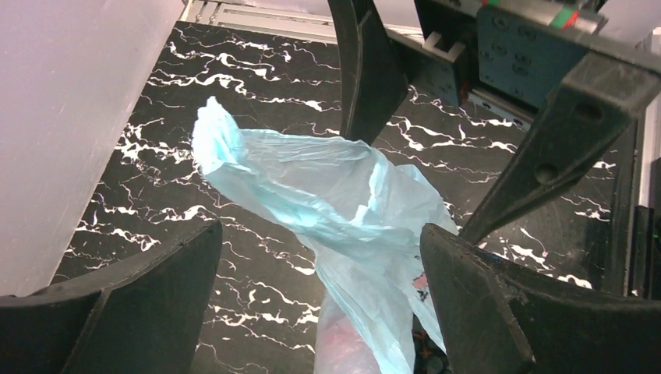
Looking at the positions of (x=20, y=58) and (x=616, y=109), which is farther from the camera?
(x=20, y=58)

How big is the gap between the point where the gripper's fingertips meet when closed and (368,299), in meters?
0.126

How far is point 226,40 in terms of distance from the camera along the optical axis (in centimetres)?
57.0

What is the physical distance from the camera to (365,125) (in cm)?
21.4

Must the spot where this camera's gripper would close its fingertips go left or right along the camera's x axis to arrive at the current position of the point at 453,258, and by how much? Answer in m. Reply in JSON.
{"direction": "right", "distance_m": 0.046}

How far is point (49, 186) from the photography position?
0.462 m

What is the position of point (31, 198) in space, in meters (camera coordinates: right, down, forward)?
(-0.388, 0.011, 0.441)

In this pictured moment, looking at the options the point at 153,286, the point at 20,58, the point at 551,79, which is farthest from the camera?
the point at 20,58

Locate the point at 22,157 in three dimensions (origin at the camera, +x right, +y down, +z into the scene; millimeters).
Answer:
(-381, -42, 420)

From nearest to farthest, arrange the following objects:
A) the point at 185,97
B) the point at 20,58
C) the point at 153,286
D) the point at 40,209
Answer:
the point at 153,286, the point at 20,58, the point at 40,209, the point at 185,97

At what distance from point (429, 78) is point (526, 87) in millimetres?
65

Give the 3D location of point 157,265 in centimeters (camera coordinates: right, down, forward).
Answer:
(-4.7, 2.1, 9.4)

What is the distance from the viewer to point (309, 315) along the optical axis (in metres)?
0.424

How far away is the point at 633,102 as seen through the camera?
95mm

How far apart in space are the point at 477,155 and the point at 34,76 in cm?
57.4

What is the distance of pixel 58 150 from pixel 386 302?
0.484m

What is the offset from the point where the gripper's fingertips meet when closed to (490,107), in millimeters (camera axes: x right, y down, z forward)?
(101, -66, 49)

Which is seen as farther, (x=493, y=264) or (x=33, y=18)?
(x=33, y=18)

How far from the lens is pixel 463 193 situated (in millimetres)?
438

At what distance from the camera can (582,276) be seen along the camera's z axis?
39.1 centimetres

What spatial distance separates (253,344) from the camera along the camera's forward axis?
16.70 inches

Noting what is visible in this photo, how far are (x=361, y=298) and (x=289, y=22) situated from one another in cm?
50.2

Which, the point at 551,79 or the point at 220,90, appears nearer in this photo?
the point at 551,79

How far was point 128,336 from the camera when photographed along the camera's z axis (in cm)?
8.0

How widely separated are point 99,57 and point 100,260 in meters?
0.299

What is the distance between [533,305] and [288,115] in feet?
1.548

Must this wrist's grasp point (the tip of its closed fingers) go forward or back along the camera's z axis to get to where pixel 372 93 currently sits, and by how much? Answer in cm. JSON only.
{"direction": "forward", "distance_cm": 5.1}
